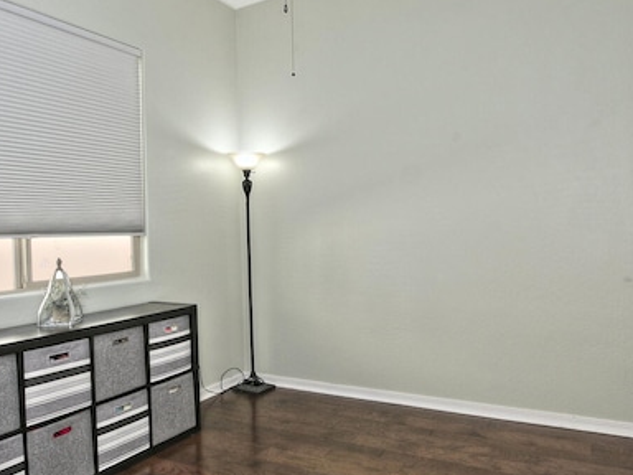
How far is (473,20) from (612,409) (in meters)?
2.40

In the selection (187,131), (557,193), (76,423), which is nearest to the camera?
(76,423)

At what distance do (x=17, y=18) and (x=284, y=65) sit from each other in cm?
174

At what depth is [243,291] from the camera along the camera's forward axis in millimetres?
4060

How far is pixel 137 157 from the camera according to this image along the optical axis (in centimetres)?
324

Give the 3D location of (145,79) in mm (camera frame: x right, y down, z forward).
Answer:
(-1049, -975, 3273)

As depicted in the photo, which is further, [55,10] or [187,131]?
[187,131]

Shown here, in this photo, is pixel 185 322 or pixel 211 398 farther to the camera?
pixel 211 398

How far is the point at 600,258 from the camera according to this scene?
9.16 feet

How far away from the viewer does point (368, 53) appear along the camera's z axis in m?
3.47

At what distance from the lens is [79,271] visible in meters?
2.99

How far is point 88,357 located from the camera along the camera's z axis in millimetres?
2517

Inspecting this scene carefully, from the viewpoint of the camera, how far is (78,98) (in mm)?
2901

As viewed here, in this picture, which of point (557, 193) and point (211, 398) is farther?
point (211, 398)

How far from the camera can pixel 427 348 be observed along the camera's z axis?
10.9 ft

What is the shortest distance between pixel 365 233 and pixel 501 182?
0.97 m

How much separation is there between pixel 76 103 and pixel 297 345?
7.01 feet

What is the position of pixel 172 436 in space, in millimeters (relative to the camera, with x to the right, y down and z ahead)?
(-789, 1095, 2929)

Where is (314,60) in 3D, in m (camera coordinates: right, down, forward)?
(-0.01, -1.26, 3.69)

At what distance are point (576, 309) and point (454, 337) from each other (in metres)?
0.74

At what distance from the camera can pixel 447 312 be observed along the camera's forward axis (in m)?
3.25

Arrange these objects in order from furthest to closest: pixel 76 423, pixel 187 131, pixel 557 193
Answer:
pixel 187 131, pixel 557 193, pixel 76 423

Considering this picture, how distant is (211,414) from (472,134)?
2.41m
